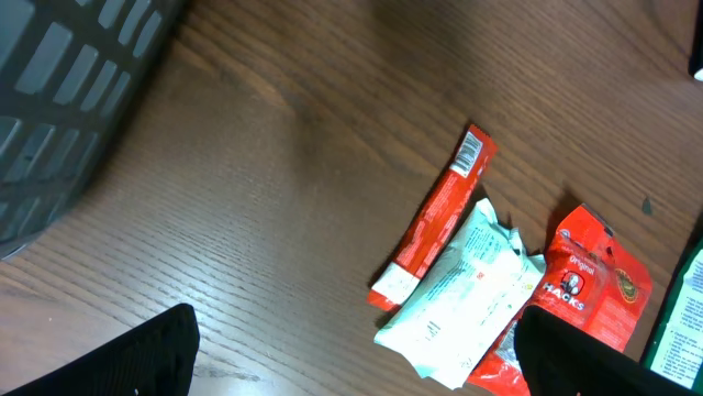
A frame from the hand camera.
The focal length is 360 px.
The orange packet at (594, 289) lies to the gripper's right.
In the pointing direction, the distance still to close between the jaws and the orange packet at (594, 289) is 142 mm.
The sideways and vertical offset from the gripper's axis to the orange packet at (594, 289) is 185 mm to the right and 109 mm down.
